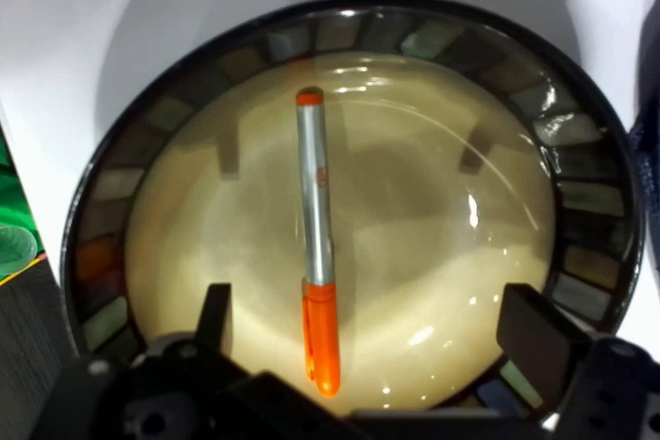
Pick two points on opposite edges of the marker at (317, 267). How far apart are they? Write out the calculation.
True size ≈ 13.3 cm
Edge pixels: (308, 90), (324, 395)
Size in the image = √((324 − 308)² + (395 − 90)²) = 305 px
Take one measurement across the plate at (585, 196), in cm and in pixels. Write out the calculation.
True size ≈ 19.1 cm
Edge pixels: (75, 204), (638, 211)
Size in the image = √((638 − 75)² + (211 − 204)²) = 563 px
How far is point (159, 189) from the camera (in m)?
0.18
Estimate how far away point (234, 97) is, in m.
0.17
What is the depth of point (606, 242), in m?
0.19
